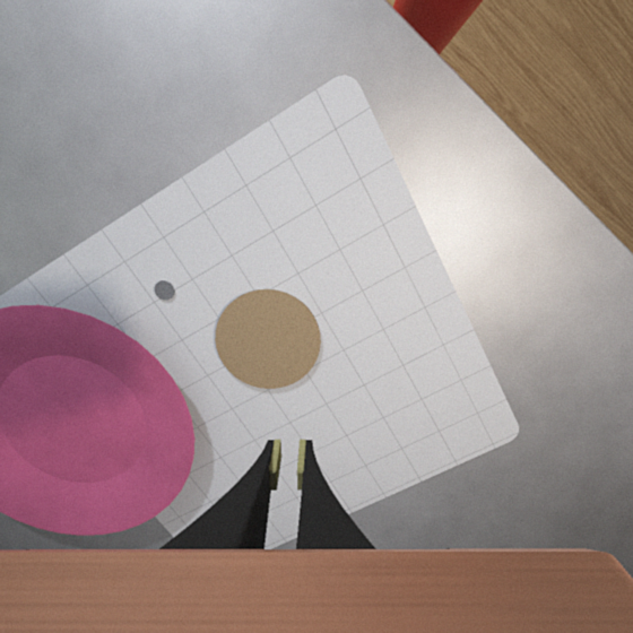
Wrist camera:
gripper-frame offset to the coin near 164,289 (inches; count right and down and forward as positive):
-5.1, -0.1, +8.2
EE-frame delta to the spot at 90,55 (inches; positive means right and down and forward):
-6.4, -7.2, +8.5
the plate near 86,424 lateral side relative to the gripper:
left
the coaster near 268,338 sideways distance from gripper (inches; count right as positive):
-1.5
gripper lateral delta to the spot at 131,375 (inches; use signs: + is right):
-6.6
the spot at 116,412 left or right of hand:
left
